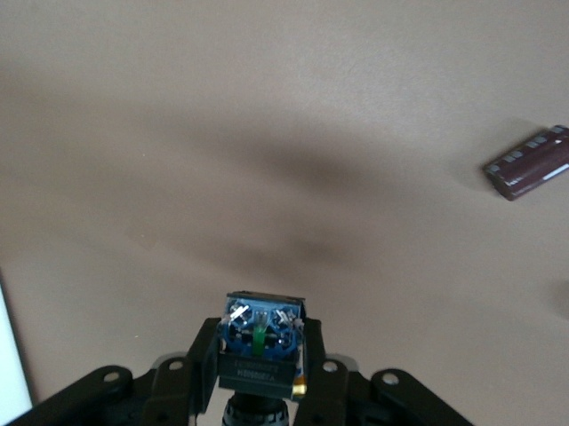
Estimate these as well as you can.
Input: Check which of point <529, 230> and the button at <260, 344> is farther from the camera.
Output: Point <529, 230>.
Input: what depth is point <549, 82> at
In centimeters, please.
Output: 23.4 cm.
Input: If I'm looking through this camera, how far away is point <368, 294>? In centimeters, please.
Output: 29.8 cm.
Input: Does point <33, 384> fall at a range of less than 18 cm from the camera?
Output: Nope.
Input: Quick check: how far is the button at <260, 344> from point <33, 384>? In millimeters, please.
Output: 399 mm.
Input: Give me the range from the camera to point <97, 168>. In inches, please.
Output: 12.0 in.
